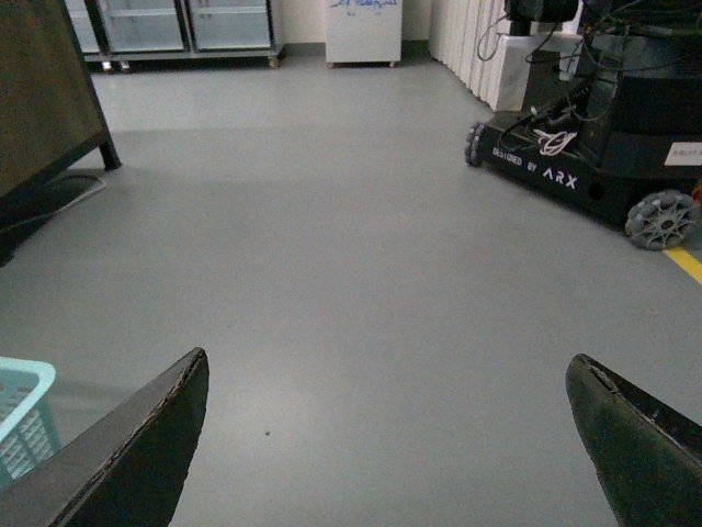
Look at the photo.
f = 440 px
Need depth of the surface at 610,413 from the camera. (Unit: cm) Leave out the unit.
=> 8.5
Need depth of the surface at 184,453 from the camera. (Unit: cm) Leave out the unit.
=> 8.8
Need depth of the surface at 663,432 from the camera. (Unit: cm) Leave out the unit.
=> 7.3
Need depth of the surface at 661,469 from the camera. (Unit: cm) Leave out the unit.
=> 7.3
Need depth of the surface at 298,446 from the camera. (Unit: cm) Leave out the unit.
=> 65.8
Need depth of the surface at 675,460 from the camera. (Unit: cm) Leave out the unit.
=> 7.0
